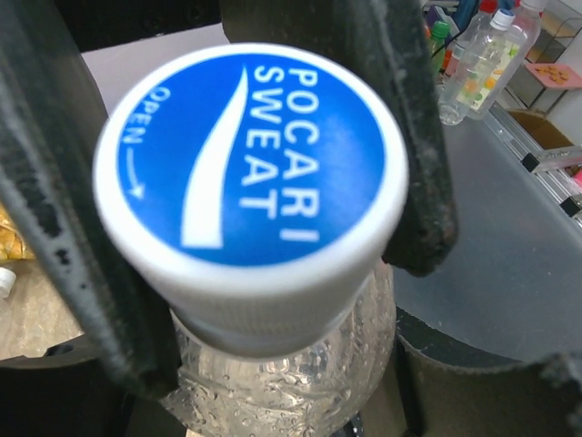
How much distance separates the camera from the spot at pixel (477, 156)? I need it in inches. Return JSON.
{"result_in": 27.2}
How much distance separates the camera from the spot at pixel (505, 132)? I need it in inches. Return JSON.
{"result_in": 29.5}
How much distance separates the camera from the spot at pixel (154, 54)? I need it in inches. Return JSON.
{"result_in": 23.2}
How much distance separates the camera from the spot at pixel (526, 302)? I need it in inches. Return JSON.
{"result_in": 19.7}
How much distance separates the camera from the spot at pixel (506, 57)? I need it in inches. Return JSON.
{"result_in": 25.6}
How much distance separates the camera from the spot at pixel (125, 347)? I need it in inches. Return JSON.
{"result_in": 1.6}
